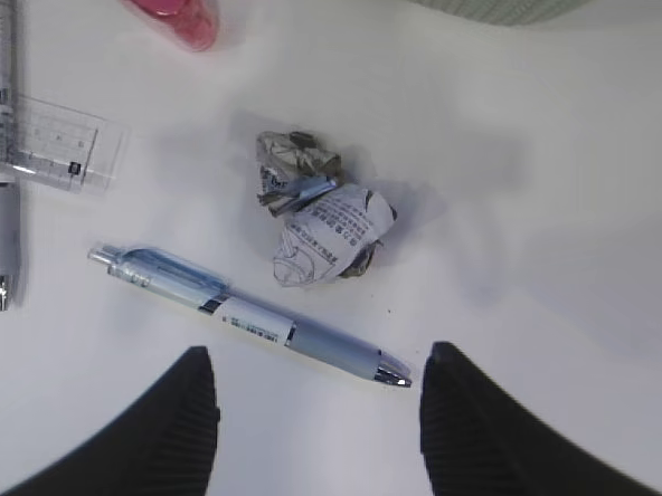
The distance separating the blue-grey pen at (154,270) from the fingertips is 14 cm.
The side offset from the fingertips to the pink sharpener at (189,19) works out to 5 cm to the left.
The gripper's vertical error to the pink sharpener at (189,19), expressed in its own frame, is 6 cm up.
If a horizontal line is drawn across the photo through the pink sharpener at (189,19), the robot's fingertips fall below it.
